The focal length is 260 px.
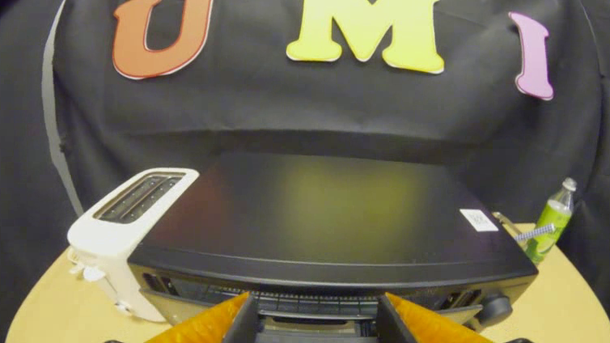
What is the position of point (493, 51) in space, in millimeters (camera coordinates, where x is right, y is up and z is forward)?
(444, 360, 456)

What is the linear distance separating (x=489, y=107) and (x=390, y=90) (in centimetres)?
25.1

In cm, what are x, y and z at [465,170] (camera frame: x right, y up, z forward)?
(38.5, 1.5, 55.8)

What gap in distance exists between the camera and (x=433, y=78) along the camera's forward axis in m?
0.495

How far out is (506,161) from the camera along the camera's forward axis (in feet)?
1.795

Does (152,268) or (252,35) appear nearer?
(152,268)

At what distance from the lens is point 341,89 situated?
516mm

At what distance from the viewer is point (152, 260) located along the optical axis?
150mm

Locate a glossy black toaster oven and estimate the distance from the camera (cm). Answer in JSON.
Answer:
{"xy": [328, 226], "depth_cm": 20.0}

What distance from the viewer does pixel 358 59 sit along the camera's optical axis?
0.496m

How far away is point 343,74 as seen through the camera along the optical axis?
1.665 feet

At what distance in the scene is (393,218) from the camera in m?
0.212

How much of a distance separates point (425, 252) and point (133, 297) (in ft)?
1.011

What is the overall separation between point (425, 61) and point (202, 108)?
488 mm

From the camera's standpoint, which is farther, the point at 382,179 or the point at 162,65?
the point at 162,65

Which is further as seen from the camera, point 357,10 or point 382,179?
point 357,10

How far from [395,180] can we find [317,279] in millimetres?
182

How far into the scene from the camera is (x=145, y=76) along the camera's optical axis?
498 mm
